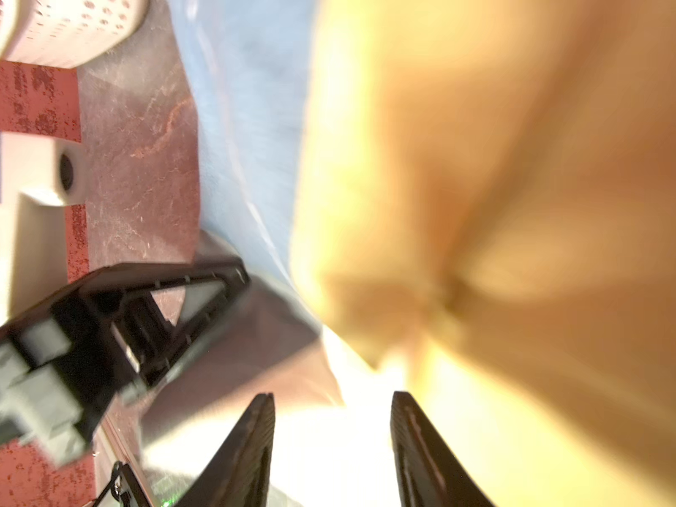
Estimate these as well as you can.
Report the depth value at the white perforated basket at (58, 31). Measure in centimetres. About 23.2 cm.
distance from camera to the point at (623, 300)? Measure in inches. About 3.4 in.
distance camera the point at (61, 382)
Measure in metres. About 0.127 m.
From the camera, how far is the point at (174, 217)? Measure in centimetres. About 26.0 cm.
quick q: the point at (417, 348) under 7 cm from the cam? Nope.
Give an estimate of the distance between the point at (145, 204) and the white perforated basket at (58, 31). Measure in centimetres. About 14.8 cm.
